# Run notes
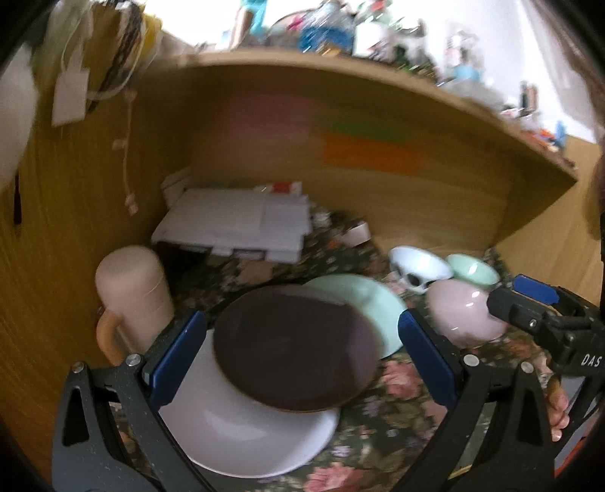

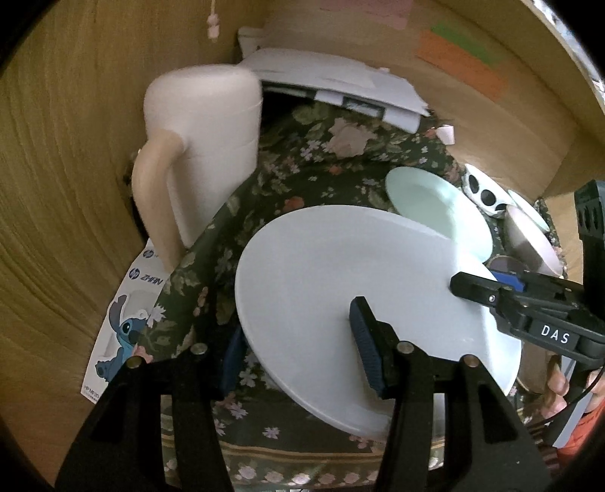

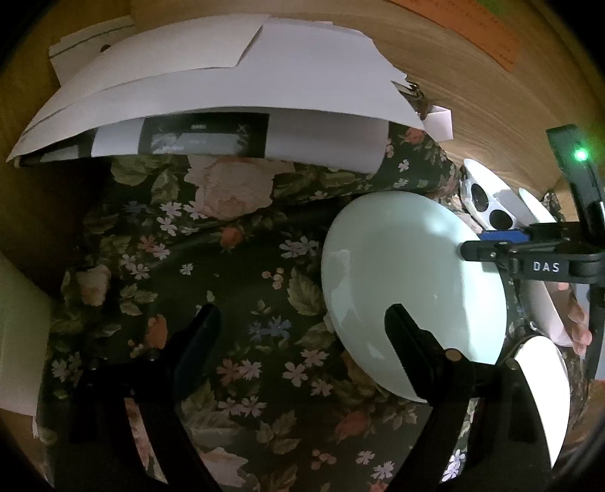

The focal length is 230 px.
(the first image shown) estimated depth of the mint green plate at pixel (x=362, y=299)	0.382 metres
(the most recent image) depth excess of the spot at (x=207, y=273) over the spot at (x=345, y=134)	0.081 metres
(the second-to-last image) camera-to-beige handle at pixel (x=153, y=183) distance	0.090 metres
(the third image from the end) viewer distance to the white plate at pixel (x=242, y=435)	0.167 metres
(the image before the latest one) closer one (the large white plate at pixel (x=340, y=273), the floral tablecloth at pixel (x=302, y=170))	the large white plate
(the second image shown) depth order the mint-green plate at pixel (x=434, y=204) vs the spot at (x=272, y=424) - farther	the mint-green plate at pixel (x=434, y=204)
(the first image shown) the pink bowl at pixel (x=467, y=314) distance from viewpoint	0.333 metres
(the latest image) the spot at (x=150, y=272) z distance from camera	0.141 metres
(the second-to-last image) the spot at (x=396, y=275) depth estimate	0.157 metres
